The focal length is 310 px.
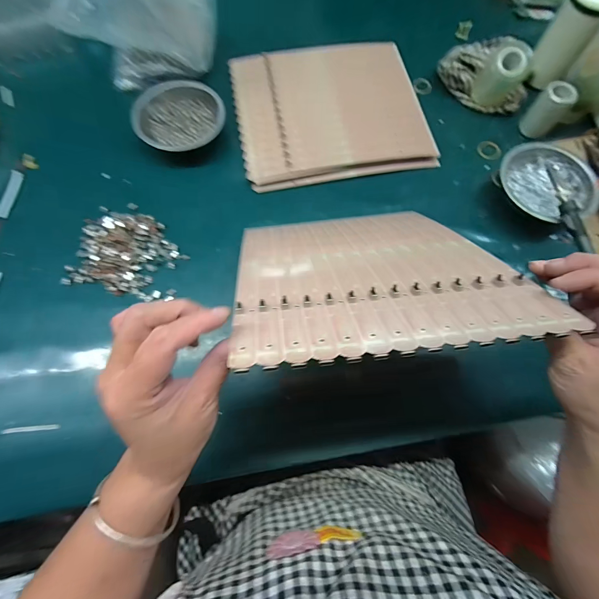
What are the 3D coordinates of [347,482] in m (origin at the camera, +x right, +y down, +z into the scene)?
(0.059, 0.225, 0.382)

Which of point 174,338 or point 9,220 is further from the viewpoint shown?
point 9,220

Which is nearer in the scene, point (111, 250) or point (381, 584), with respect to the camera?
point (381, 584)

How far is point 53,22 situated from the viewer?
302 millimetres

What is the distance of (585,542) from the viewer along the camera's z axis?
269 mm

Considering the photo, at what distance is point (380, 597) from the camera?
188 mm

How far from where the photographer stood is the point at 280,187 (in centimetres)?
45.4

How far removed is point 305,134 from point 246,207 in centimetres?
14.4

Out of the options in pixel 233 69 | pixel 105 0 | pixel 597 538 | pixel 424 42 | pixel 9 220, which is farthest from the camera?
pixel 424 42

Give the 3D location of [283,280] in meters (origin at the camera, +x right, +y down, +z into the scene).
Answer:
(-0.014, -0.017, 0.276)

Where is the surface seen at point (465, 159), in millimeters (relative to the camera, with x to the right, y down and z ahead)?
(257, -218, 482)

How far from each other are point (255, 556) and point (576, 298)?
32.8 centimetres

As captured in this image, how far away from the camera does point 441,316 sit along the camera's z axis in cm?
22.1

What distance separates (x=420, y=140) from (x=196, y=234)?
1.178 ft

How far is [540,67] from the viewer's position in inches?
19.65

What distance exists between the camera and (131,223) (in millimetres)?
425

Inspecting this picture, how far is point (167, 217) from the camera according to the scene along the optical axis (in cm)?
43.5

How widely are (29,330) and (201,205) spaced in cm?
26.2

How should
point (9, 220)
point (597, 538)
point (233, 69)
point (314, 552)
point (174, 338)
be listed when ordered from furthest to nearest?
point (233, 69)
point (9, 220)
point (597, 538)
point (314, 552)
point (174, 338)

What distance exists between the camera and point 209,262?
1.347 feet

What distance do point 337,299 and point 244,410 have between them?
0.698 feet

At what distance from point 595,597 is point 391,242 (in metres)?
0.364
